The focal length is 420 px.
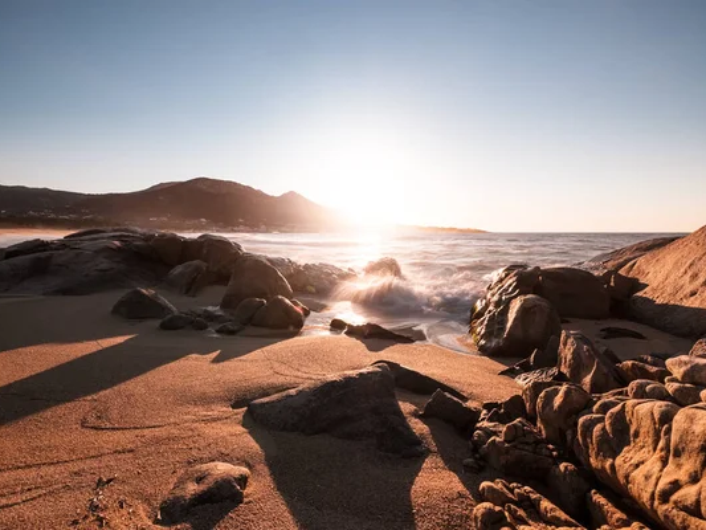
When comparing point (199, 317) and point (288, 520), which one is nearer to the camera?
point (288, 520)

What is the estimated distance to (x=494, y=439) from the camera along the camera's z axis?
250 centimetres

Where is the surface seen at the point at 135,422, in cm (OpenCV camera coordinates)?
(-149, 107, 279)

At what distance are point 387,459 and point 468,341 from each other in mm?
4090

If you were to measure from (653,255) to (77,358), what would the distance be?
9099mm

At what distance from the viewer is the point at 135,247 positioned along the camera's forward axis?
10147mm

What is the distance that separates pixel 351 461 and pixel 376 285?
7.77 meters

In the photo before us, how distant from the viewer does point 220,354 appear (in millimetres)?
4522

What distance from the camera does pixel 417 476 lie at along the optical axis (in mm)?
2324

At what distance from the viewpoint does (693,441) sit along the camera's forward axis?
5.47ft

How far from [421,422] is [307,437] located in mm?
836

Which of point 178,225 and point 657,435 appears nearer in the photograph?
point 657,435

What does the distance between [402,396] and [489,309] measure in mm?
3508

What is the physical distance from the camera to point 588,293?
274 inches

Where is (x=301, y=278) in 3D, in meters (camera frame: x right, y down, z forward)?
(-1.35, 0.37, 10.72)

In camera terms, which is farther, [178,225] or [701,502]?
[178,225]

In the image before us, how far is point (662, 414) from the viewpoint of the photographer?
1858 millimetres

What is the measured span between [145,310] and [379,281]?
5.97m

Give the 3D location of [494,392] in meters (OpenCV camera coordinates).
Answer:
(1.24, 1.13, 3.73)

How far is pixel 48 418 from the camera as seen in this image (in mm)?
2803

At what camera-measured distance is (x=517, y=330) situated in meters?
5.24

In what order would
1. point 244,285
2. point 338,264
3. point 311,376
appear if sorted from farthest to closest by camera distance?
point 338,264 → point 244,285 → point 311,376

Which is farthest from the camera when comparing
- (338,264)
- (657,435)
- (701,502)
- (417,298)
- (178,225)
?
(178,225)
